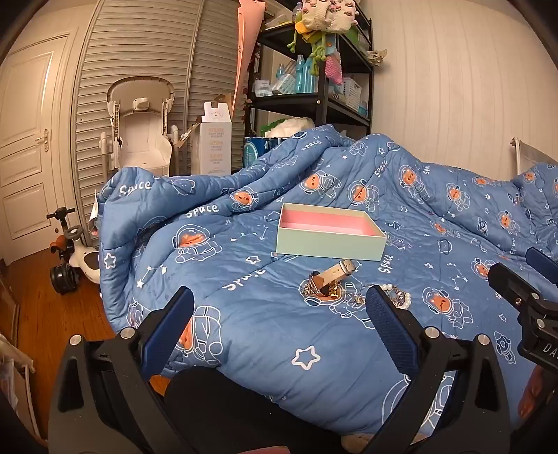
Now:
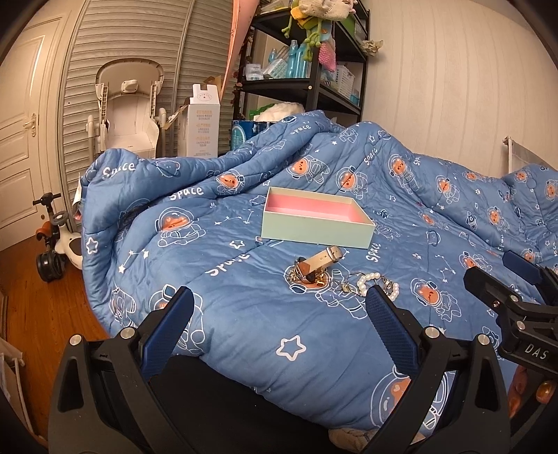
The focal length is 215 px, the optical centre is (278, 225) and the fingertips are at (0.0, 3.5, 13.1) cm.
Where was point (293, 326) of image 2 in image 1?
[307, 337]
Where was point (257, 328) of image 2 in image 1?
[273, 339]
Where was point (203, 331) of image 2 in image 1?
[221, 343]
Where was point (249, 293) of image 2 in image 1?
[266, 306]
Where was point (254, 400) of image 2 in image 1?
[270, 409]
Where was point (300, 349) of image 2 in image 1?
[315, 358]
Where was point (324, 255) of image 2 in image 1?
[337, 269]
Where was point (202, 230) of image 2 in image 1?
[218, 247]
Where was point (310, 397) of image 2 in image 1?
[323, 405]
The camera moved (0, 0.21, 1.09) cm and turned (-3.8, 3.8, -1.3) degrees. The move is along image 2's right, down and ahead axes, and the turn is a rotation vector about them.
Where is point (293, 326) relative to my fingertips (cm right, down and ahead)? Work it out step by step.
Match in image 1: (307, 337)
Lens distortion: too large to triangulate
Depth by eye ≈ 19.6 cm
Right of the camera ≈ 1.5 cm
Down from the camera ≈ 9.9 cm
From the fingertips = (right, down, depth) − fingertips = (1.5, 9.9, 19.6) − (0.0, 3.5, 13.1) = (1.5, 6.4, 6.5) cm
Between the fingers? no
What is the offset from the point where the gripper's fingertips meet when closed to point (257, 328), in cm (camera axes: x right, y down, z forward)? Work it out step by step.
Match in image 1: (273, 339)
Lens distortion: too large to triangulate
Depth by eye ≈ 19.1 cm
Right of the camera ≈ -2.0 cm
Down from the camera ≈ 10.0 cm
From the fingertips = (right, down, depth) − fingertips = (-2.0, 10.0, 19.1) − (0.0, 3.5, 13.1) = (-2.0, 6.5, 6.0) cm
Between the fingers? no
